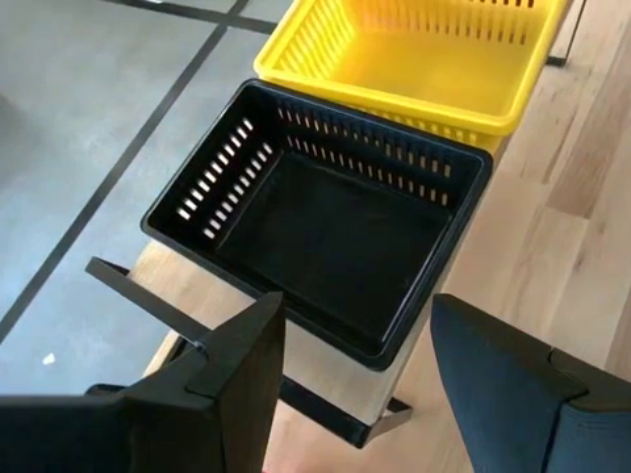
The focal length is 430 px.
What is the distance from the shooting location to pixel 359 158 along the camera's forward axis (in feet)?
0.825

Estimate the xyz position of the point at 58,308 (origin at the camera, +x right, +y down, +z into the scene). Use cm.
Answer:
(-93.6, 26.1, 156.4)

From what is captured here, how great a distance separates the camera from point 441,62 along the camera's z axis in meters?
0.297

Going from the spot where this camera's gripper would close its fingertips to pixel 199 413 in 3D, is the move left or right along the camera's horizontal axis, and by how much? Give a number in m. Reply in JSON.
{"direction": "left", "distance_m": 0.027}

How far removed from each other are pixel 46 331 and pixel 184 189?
1605mm

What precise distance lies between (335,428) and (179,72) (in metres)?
2.013

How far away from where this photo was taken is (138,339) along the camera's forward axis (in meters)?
1.415

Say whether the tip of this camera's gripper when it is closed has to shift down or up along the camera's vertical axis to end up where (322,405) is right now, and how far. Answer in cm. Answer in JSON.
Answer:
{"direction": "down", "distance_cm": 5.9}

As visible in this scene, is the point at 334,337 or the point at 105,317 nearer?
the point at 334,337

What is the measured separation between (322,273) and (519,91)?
0.459 feet

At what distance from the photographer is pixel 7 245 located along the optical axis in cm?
177.3

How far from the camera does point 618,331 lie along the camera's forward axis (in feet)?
1.069

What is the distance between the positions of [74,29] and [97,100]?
629 millimetres

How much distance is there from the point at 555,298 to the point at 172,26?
7.277 ft

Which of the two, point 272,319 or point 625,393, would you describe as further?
point 272,319

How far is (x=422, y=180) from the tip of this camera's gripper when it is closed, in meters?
0.139

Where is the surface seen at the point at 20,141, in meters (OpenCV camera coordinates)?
(-1.393, -0.450, 2.034)

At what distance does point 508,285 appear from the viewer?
0.364 meters

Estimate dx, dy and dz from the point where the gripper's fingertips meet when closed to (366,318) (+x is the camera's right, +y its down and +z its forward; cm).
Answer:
(1.4, 2.4, 12.0)

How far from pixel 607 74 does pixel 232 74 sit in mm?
1633

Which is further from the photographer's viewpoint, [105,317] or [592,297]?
[105,317]

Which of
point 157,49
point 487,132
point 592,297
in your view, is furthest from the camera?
point 157,49

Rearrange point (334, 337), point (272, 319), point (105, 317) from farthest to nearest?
point (105, 317) → point (334, 337) → point (272, 319)

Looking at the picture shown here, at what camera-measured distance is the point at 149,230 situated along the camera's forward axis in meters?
0.231

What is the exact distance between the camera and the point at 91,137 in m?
1.908

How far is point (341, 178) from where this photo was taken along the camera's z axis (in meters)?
0.270

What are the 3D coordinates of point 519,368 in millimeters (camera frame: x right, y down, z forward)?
(33, 21, 68)
